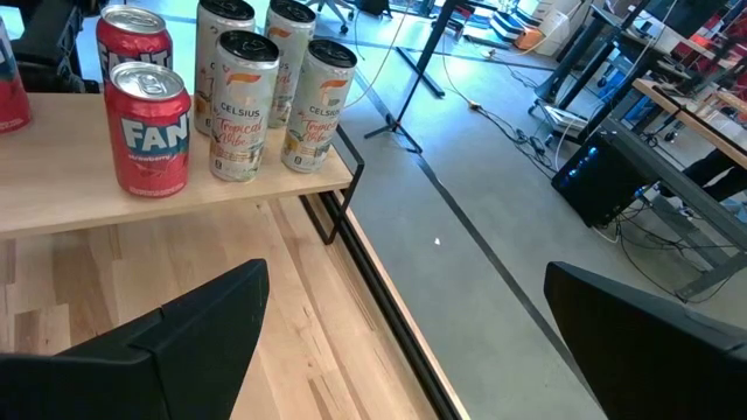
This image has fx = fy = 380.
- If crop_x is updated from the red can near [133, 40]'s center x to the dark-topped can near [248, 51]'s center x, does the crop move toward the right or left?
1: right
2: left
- 1
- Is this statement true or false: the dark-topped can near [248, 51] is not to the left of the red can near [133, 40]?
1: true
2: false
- 1
